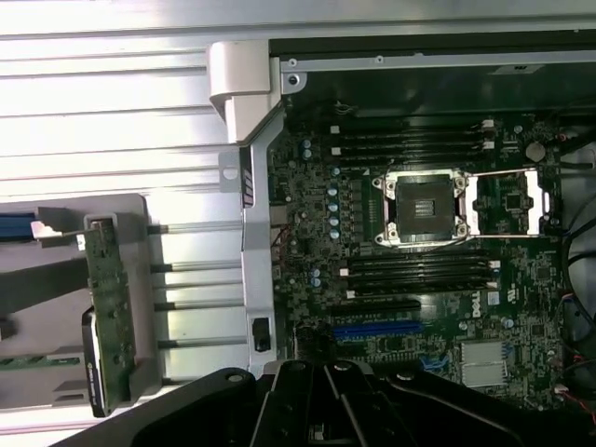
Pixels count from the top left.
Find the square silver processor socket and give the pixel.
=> <425, 206>
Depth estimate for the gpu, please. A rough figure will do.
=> 0.31 meters
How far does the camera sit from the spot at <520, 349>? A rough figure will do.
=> 0.37 meters
